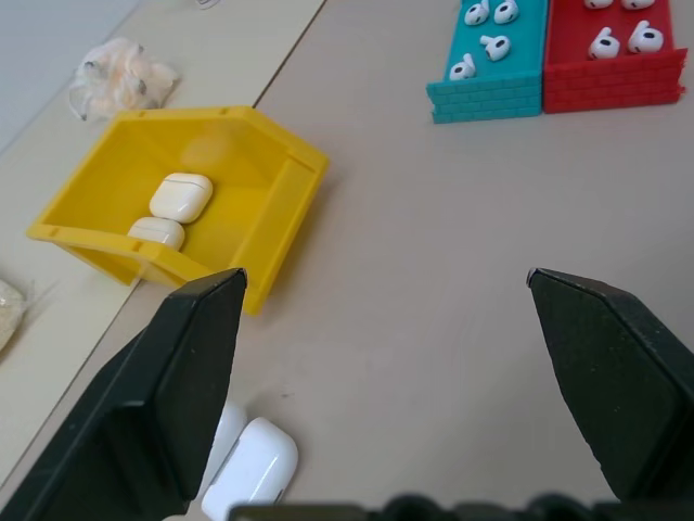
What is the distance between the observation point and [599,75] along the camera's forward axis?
0.796 ft

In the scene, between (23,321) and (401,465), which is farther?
(23,321)

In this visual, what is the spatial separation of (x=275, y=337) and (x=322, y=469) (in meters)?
0.082

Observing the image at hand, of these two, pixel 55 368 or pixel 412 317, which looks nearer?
pixel 412 317

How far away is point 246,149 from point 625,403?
0.270 metres

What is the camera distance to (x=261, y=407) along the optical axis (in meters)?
0.240

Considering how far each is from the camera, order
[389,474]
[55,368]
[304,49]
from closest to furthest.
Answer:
[389,474] → [55,368] → [304,49]

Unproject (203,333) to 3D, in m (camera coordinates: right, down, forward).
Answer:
(-0.025, 0.013, 0.075)

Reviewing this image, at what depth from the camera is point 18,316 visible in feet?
1.144

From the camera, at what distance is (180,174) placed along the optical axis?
1.144ft

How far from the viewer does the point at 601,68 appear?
0.785 feet

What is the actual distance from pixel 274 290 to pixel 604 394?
0.225 m

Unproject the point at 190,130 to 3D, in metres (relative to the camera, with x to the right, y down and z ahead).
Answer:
(-0.108, -0.092, 0.300)

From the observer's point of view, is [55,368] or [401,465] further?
[55,368]

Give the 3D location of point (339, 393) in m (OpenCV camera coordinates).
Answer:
(-0.002, 0.070, 0.229)

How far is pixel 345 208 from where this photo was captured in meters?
0.293

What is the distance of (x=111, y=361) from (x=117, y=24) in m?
0.760

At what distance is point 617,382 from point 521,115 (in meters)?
0.249

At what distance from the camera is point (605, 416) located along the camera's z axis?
7.4 cm

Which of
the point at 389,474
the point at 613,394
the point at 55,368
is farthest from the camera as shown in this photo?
the point at 55,368

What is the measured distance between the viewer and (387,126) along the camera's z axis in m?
0.322

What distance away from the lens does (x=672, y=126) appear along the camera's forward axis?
23.6 centimetres

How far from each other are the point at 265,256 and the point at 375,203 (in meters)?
0.083
